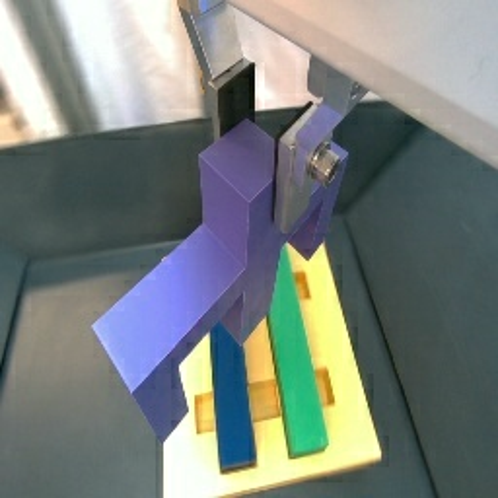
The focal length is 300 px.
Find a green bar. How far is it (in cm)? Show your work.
Location: (300, 397)
Edge pixels: (273, 355), (307, 350)
Size in the image = √((307 - 273)² + (355 - 350)²) = 34 px
True size ≈ 3.9 cm
Depth = focal length × true size / size in the image = 300 × 3.9 / 34 = 34.4 cm
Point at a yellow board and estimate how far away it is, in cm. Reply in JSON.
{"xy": [191, 454], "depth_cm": 32.1}
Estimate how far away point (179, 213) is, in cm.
48.2
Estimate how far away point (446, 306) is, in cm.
37.5
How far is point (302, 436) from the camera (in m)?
0.303
